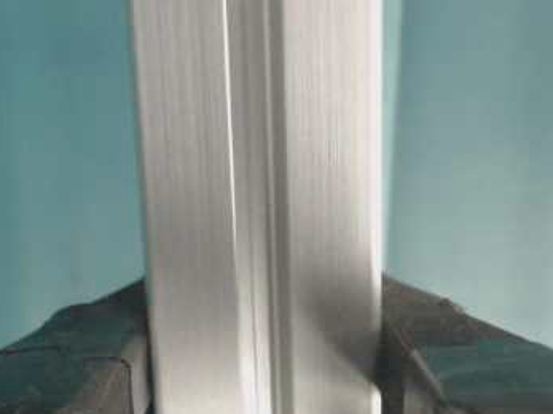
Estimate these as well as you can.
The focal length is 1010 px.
Q: What is the Euclidean distance between the spot at pixel (448, 32) and the spot at pixel (343, 265) (cm)? Roughly is fine. Leave out the unit.
A: 29
Q: When you look at this photo, can you tell me which of the two, the spot at pixel (448, 32) or the spot at pixel (123, 303), is positioned farther away from the camera that took it?
A: spot at pixel (448, 32)
Q: Let me know the depth of the spot at pixel (155, 196). [cm] Roughly is fine. Leave out the unit.
A: 12
Q: I'd like to know how much farther the spot at pixel (498, 93) is than the spot at pixel (343, 265) from where the camera is. [cm] Roughly is fine. Leave out the unit.
A: 28
Q: Camera distance of the spot at pixel (314, 292) (cm)? Roughly is fine. Leave out the unit.
A: 13
